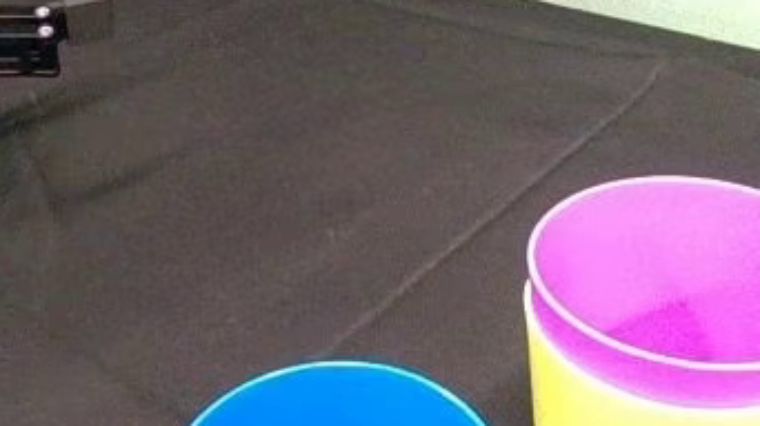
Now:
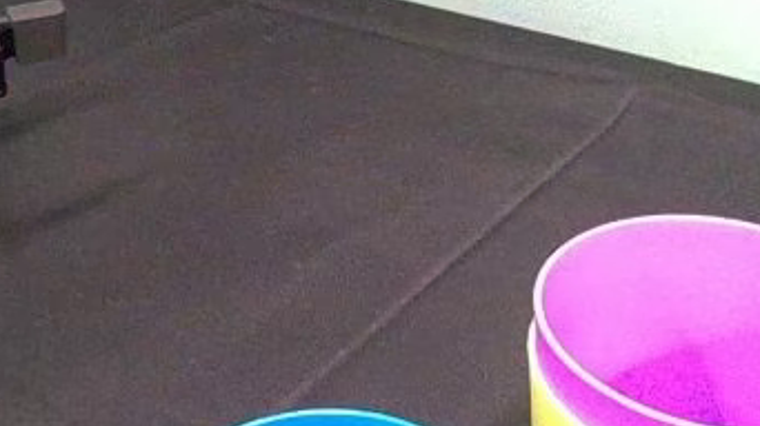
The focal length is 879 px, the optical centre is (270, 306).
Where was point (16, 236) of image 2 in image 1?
[69, 207]
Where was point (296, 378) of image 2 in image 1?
[326, 336]
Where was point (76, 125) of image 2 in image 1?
[124, 103]
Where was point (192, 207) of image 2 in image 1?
[232, 179]
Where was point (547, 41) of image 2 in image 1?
[580, 17]
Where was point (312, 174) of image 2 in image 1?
[346, 148]
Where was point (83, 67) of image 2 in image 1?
[131, 49]
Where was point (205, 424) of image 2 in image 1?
[241, 377]
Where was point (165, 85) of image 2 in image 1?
[208, 65]
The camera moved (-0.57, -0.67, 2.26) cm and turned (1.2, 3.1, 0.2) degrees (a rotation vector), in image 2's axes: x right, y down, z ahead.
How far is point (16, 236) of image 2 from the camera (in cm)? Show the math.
In image 1: (69, 207)
Lens distortion: small
Without the rotation = (69, 207) rotated by (-1.2, -3.1, -0.2) degrees = (18, 225)
Shift in y = 225 - 236 = -11 px
Pixels from centre = 225 - 306 = -81 px
Depth = (focal length * move down - pixels from centre * move ahead) / shift = (879 * (-0.67) - (-81) * 2.26) / (-11) = (-588.93 - (-183.06)) / (-11) = -405.87 / (-11) = 36.9 cm
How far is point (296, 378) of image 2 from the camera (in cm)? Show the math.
In image 1: (326, 336)
Lens distortion: small
Without the rotation = (326, 336) rotated by (-1.2, -3.1, -0.2) degrees = (279, 354)
Shift in y = 354 - 378 = -24 px
Pixels from centre = 354 - 306 = 48 px
Depth = (focal length * move down - pixels from centre * move ahead) / shift = (879 * (-0.67) - 48 * 2.26) / (-24) = (-588.93 - 108.48) / (-24) = -697.41 / (-24) = 29.1 cm
